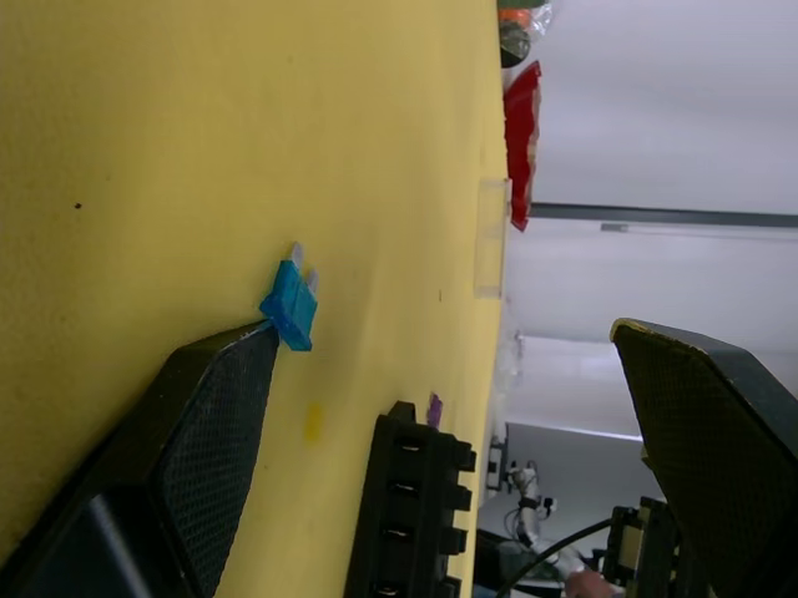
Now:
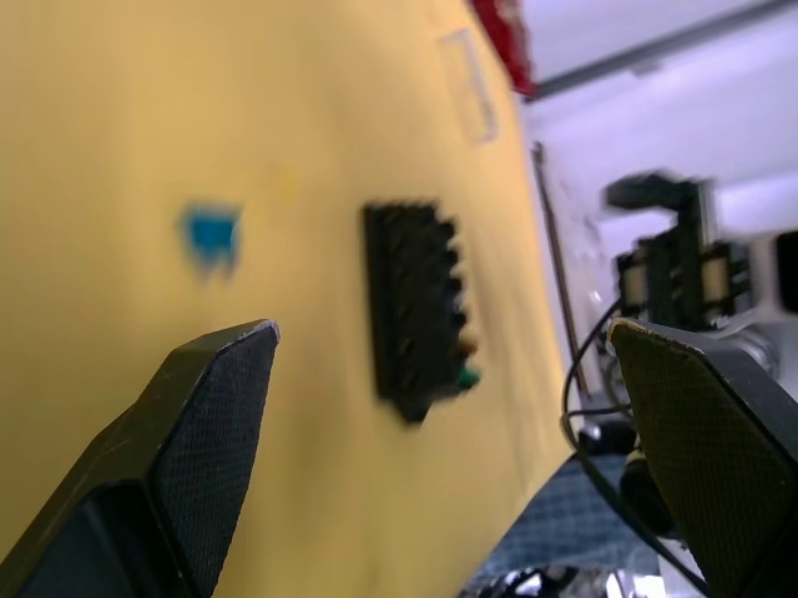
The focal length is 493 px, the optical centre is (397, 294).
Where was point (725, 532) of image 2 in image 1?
on the gripper
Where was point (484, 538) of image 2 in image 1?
out of view
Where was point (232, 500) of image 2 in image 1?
on the gripper
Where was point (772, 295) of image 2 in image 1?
out of view
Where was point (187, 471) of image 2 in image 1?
on the gripper
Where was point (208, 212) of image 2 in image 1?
hidden
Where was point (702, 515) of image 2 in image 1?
on the gripper
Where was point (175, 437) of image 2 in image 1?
on the gripper
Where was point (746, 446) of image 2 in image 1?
on the gripper
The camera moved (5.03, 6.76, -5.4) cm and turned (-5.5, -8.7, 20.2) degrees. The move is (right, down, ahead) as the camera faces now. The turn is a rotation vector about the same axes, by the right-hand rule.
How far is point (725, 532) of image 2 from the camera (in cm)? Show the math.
In image 1: it moves with the camera, so can't triangulate
Depth by eye ~ 6.7 cm
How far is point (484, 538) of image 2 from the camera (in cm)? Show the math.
In image 1: out of view, so can't triangulate
Depth by eye ~ 28.4 cm
